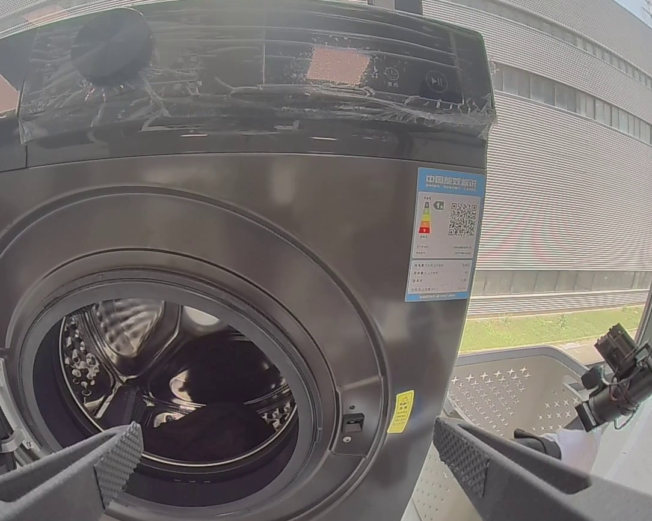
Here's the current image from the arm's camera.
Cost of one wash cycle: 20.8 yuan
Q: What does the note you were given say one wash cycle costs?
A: 20.8 yuan
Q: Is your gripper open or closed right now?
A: The gripper is open, with its two jaws spread wide apart.
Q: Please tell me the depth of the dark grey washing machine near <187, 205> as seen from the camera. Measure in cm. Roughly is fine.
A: 20 cm.
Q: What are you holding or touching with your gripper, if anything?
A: Nothing can be seen held between the gripper's jaws.
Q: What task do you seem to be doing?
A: It looks like a laundry task, moving items into or out of the front-loading washing machine.
